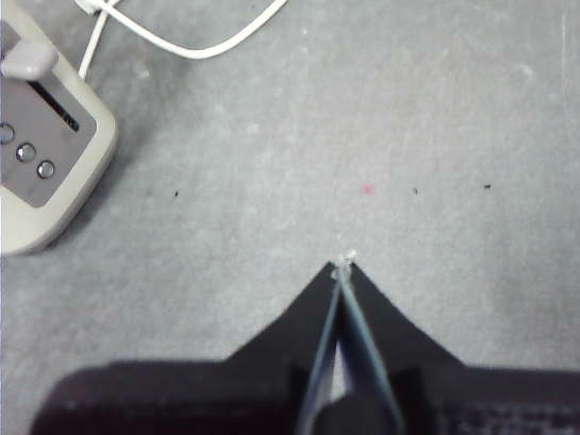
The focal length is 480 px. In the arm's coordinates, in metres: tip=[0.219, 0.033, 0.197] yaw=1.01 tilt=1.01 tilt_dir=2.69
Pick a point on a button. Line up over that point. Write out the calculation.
Button: pixel (6, 134)
Where the gripper would land: (398, 409)
Gap right in the picture ≈ -0.239 m
Gap up in the picture ≈ 0.149 m
Picture right, in the arm's axes = (cos(yaw), sin(yaw)) = (cos(1.01), sin(1.01)) = (0.532, 0.847)
Picture up, in the arm's axes = (-sin(yaw), cos(yaw)) = (-0.847, 0.532)
Move = gap right × picture right + gap up × picture up = -0.239 × (0.532, 0.847) + 0.149 × (-0.847, 0.532) = (-0.253, -0.123) m
Target = tip + move = (0.219, 0.033) + (-0.253, -0.123) = (-0.034, -0.090) m
Distance to move = √((-0.253)² + (-0.123)²) = 0.281 m
Lined up before the move (within 0.02 m)? 0.281 ≥ 0.02, so no
